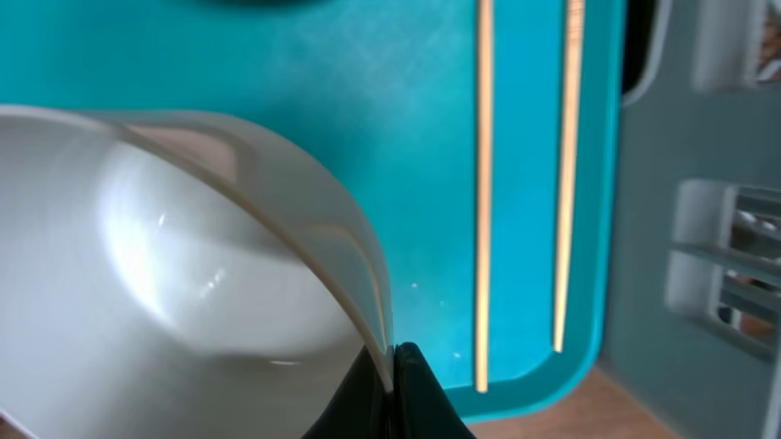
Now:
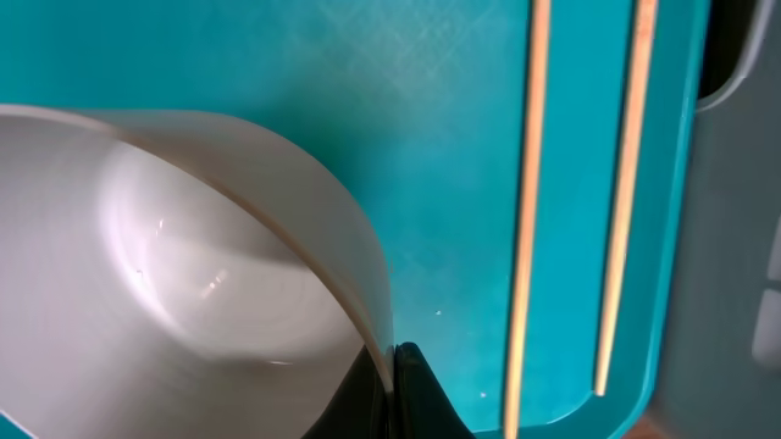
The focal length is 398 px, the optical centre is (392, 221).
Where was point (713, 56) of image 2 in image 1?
[631, 59]
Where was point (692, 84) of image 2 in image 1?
[616, 81]
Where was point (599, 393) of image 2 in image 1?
[557, 349]
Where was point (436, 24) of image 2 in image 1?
[397, 42]
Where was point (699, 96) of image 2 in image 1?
[623, 92]
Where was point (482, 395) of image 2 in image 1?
[456, 356]
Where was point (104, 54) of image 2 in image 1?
[121, 79]
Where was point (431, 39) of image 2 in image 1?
[394, 54]
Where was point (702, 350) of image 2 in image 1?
[634, 306]
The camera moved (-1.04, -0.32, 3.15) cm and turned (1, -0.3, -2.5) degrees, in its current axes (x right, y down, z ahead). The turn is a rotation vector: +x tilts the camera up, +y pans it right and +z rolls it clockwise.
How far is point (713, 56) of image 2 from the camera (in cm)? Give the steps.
Same point in image 1: (631, 59)
Lens distortion: small
Without the rotation = (631, 59) rotated by (-1, 0.3, 2.5) degrees = (639, 77)
Parallax in x = 639 - 713 = -74 px
Pixels from centre = 639 - 392 = 247 px
Depth = (focal length * move right - pixels from centre * move ahead) / parallax = (398 * (-1.04) - 247 * 3.15) / (-74) = (-413.92 - 778.05) / (-74) = -1191.97 / (-74) = 16.1 cm
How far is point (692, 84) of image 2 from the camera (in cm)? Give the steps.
Same point in image 1: (616, 81)
Lens distortion: small
Without the rotation = (616, 81) rotated by (-1, 0.3, 2.5) degrees = (623, 98)
Parallax in x = 623 - 692 = -69 px
Pixels from centre = 623 - 392 = 231 px
Depth = (focal length * move right - pixels from centre * move ahead) / parallax = (398 * (-1.04) - 231 * 3.15) / (-69) = (-413.92 - 727.65) / (-69) = -1141.57 / (-69) = 16.5 cm
